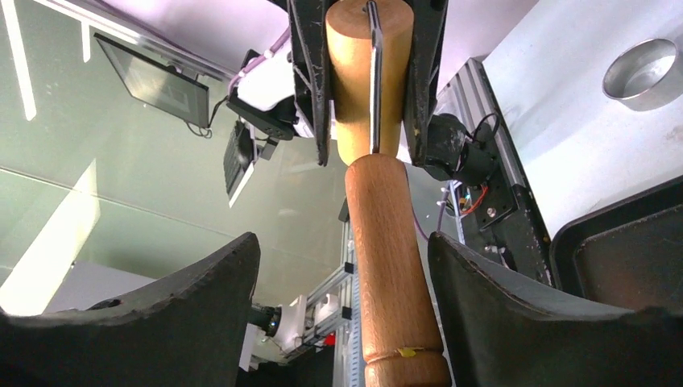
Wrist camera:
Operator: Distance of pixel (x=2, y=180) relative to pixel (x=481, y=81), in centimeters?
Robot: About 194 centimetres.
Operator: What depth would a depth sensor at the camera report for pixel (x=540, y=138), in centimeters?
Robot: 51 centimetres.
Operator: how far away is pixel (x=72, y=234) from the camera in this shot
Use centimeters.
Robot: I'd estimate 177 centimetres.
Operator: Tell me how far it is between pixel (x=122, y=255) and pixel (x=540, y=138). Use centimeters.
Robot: Best guess: 210 centimetres.
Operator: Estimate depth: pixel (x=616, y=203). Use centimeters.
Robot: It's roughly 36 centimetres from the lens.
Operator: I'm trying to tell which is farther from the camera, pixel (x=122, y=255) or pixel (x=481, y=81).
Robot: Pixel (x=122, y=255) lies farther out.
